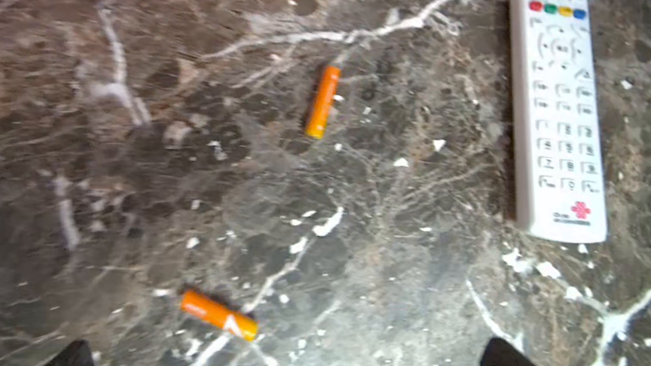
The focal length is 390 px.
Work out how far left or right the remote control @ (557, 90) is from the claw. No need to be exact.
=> Roughly 7 inches right for the remote control @ (557, 90).
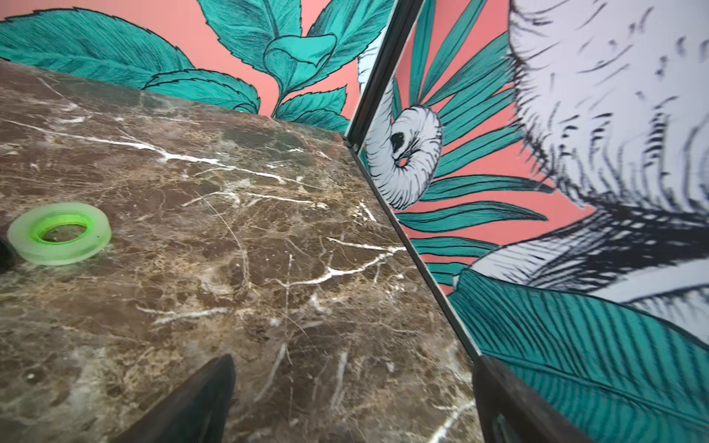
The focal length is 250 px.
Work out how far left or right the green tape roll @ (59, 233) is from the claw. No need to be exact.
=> Roughly 9 inches left for the green tape roll @ (59, 233).
